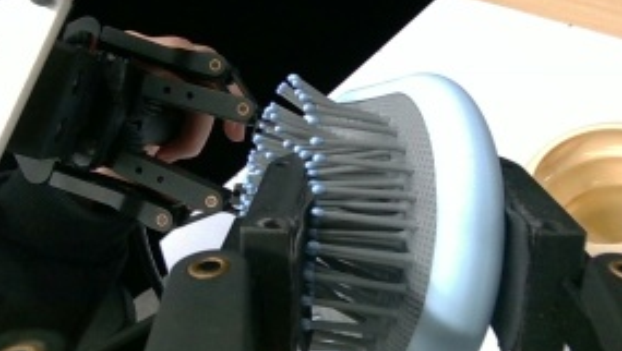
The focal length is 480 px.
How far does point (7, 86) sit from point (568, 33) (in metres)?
0.48

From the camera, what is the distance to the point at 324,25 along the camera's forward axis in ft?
4.03

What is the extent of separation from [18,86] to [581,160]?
293mm

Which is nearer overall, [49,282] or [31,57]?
[31,57]

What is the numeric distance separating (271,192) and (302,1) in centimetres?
117.4

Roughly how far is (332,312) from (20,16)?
0.464ft

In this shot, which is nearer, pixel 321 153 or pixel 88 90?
pixel 321 153

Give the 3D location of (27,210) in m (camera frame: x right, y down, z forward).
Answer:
(-0.165, 0.020, 0.288)

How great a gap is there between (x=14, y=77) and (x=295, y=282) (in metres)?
0.13

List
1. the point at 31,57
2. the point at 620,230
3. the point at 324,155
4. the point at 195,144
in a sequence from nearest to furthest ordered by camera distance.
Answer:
the point at 324,155, the point at 31,57, the point at 195,144, the point at 620,230

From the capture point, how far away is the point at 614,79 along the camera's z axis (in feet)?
1.30

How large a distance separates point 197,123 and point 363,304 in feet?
0.61

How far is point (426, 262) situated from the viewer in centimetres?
8.0

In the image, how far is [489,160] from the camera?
0.08 m

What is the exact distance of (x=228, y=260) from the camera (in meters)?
0.07

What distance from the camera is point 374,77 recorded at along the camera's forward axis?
58.7 cm

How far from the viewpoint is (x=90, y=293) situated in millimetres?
324

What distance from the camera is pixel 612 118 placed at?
0.38 meters

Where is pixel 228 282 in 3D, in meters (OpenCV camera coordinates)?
(-0.011, 0.015, 0.068)

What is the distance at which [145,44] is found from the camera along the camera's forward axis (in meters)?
0.20

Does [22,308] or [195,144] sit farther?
[22,308]

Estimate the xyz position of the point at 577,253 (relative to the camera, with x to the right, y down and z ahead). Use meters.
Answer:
(0.041, 0.012, 0.070)

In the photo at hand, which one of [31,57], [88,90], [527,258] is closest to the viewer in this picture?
[527,258]
